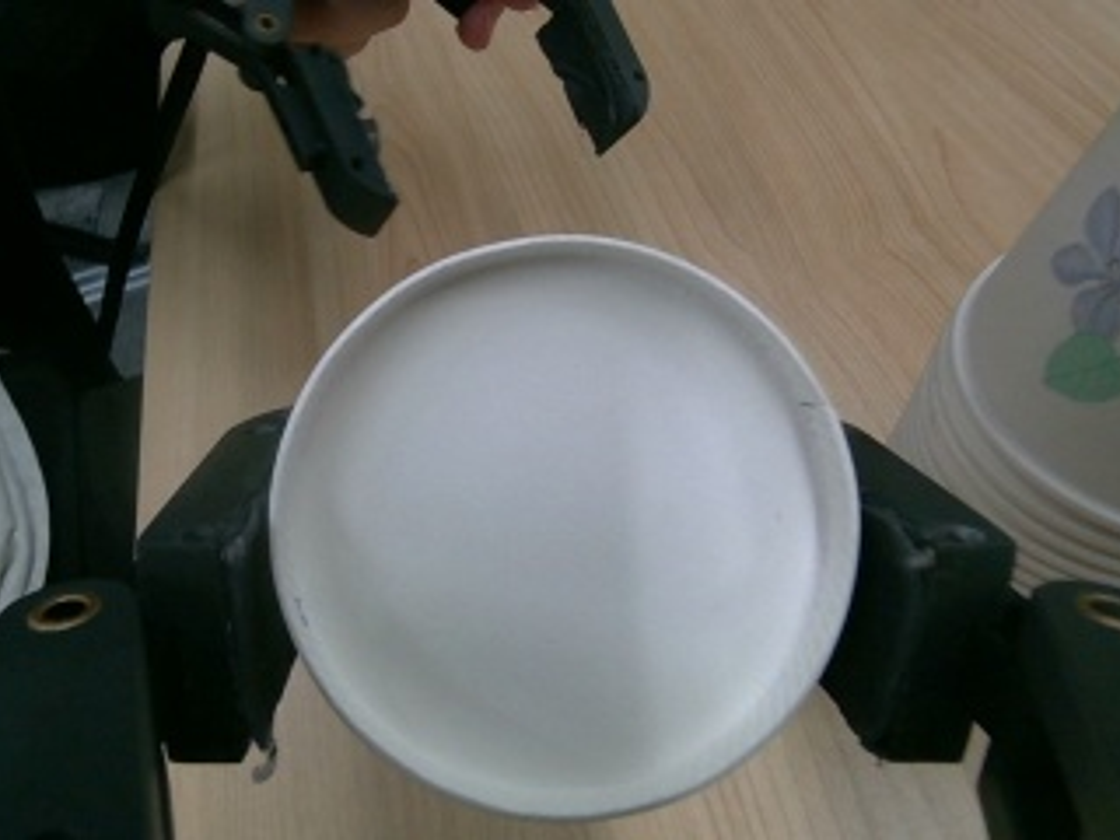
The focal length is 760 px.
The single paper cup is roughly 5.5 centimeters across.
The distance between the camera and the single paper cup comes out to 7.6 centimeters.
